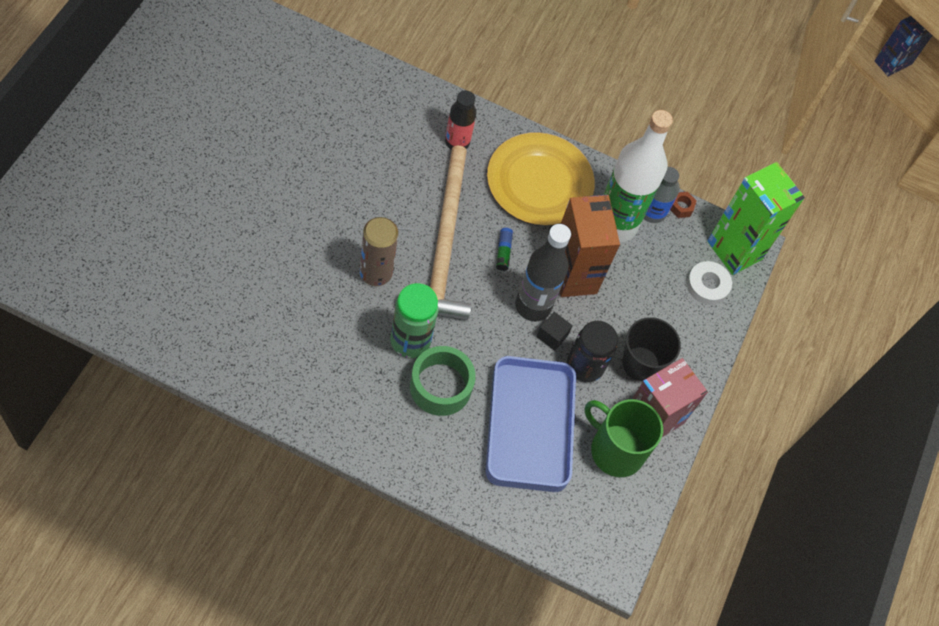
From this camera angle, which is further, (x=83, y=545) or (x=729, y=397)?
(x=729, y=397)

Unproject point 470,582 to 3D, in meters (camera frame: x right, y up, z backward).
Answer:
(0.002, -0.559, -2.610)

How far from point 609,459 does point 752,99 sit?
168.2cm

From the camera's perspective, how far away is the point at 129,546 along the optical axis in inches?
100.71

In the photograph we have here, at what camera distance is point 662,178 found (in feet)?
6.630

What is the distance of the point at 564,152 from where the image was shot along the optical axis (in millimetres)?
2142

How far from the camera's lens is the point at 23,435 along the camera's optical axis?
2.562 metres

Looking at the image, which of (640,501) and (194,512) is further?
(194,512)

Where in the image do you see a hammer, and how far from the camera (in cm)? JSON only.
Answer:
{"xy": [447, 238], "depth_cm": 202.4}

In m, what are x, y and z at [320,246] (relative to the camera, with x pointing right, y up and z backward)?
(-0.238, 0.106, -2.018)

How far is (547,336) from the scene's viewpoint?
1.966 m

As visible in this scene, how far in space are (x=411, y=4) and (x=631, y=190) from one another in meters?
1.503

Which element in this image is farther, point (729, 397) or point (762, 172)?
point (729, 397)

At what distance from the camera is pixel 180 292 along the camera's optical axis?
6.407 ft

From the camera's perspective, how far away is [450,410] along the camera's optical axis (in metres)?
1.899

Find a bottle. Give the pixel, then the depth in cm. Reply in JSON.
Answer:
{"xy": [638, 177], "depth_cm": 191.8}

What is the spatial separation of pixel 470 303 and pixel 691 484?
100.4 cm

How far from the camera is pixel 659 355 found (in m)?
1.987

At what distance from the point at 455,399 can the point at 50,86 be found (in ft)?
2.715
